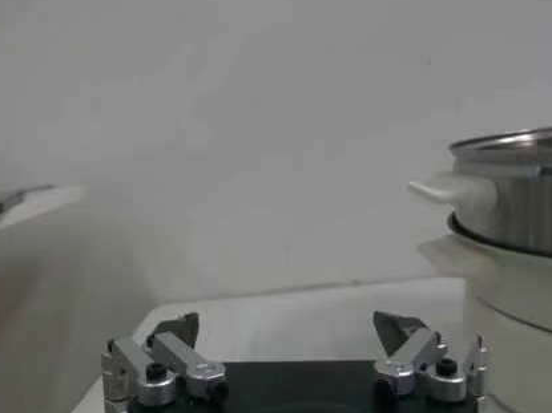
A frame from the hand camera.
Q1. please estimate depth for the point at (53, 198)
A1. ~508 mm

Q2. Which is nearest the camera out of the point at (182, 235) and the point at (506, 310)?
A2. The point at (506, 310)

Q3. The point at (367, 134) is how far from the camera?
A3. ~668 mm

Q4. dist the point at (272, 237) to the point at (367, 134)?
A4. ~215 mm

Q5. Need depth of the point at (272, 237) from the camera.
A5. ~701 mm

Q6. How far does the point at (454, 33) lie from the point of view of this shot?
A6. ~639 mm

